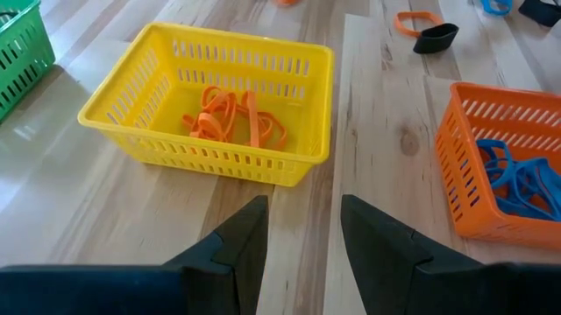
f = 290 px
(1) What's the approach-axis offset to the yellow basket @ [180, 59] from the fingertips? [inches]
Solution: 6.4 in
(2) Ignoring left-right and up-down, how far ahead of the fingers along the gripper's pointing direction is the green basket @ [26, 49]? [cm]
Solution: 15.6 cm
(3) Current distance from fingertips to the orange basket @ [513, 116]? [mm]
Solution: 218 mm
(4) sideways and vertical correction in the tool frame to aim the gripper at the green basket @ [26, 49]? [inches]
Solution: left 8.9 in, up 2.4 in
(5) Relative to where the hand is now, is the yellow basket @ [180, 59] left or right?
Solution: left
